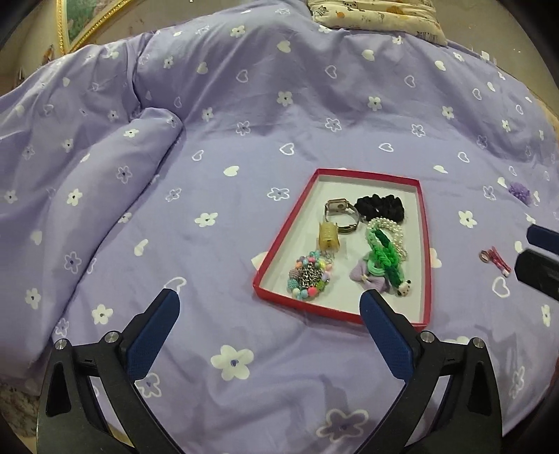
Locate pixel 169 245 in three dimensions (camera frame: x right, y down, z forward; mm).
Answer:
(-176, 28, 349)

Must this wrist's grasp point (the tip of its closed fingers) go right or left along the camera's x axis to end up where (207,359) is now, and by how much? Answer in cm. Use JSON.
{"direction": "left", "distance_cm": 6.5}

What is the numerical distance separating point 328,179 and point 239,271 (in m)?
0.262

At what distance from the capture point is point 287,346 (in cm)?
20.9

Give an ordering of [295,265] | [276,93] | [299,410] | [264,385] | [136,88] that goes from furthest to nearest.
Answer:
[136,88] > [276,93] > [295,265] > [264,385] > [299,410]

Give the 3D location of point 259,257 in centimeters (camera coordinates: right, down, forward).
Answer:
(-1.5, 4.0, 30.8)

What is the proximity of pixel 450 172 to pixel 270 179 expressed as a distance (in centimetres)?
41.7

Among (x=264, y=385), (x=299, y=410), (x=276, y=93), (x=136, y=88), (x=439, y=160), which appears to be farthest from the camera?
(x=136, y=88)

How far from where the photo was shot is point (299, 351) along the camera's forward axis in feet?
0.662

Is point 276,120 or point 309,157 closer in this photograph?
point 309,157

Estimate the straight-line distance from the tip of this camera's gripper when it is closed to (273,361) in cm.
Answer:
12.1

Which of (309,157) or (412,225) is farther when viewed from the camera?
(309,157)

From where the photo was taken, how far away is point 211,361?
0.185 metres

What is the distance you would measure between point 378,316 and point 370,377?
126mm

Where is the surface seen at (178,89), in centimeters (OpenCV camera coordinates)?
(-29.0, -44.3, 53.2)

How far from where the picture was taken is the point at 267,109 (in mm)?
503

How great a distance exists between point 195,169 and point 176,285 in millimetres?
333

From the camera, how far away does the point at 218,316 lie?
24.1 centimetres

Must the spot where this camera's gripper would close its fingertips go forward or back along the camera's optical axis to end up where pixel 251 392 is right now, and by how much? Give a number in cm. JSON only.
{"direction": "forward", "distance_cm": 2.8}

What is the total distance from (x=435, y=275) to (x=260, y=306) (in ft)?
0.780

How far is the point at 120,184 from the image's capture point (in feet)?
1.379

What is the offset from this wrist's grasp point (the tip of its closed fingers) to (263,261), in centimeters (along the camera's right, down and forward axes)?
(-0.9, 1.0, 17.2)

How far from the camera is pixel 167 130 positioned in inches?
21.63

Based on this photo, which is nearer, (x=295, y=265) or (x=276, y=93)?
(x=295, y=265)

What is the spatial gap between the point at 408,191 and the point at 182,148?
0.601 m

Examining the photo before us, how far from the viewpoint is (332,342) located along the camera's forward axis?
204 millimetres

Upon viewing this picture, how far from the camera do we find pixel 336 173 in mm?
409
